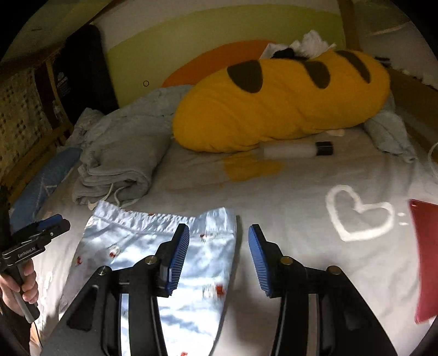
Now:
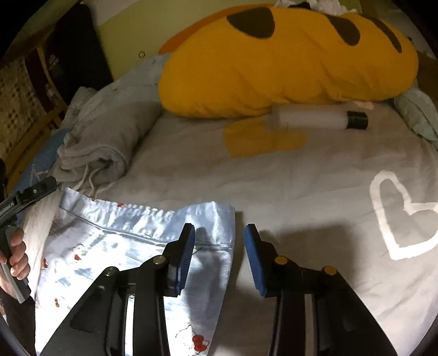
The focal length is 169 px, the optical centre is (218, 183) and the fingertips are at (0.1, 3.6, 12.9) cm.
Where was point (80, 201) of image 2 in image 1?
[115, 212]
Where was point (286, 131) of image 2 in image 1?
[268, 161]
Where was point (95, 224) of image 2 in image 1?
[129, 228]
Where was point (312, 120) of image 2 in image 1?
[289, 152]
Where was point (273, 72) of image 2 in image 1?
[260, 119]
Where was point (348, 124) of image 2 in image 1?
[317, 152]
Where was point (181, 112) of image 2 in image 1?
[191, 148]
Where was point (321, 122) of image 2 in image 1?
[295, 153]
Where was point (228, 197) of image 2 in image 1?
[230, 207]
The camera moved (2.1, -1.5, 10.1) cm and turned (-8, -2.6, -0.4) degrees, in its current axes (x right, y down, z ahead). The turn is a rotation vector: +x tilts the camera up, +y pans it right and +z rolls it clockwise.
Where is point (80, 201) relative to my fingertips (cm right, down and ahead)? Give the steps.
Match in image 1: (115, 212)
Lens distortion: too large to triangulate
Estimated depth ≈ 18.4 cm
Right of the camera ≈ -20.1 cm
Down from the camera ≈ 2.6 cm
From the fingertips = (right, down, depth) − fingertips = (-20.1, 2.6, 18.4) − (0.1, 3.6, 12.9) = (-20.2, -1.0, 5.5) cm
If I closed now, would that point be between the fingertips? no
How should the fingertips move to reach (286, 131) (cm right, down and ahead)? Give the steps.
Match in image 1: (268, 161)
Lens distortion: small
Without the rotation = (268, 161) rotated by (8, 2.6, 0.4) degrees = (278, 136)
Shift in x = 278 − 286 = -8 px, too small to triangulate
Estimated depth ≈ 23.2 cm
Right of the camera ≈ 10.2 cm
Down from the camera ≈ -8.0 cm
From the fingertips = (right, down, depth) − fingertips = (10.2, -8.0, 23.2) − (0.1, 3.6, 12.9) = (10.1, -11.6, 10.3) cm
If I closed now, would that point be between the fingertips? no
